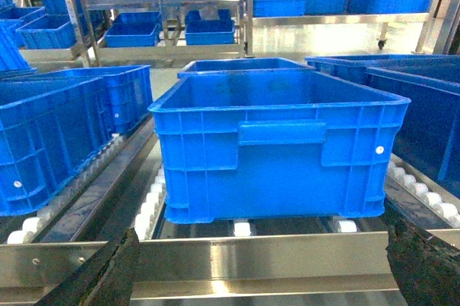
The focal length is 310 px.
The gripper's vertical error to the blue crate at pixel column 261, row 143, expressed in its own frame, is 7 centimeters down.
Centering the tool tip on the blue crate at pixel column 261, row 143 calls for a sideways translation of 3 centimeters right.
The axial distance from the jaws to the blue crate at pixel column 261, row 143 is 26 centimeters.
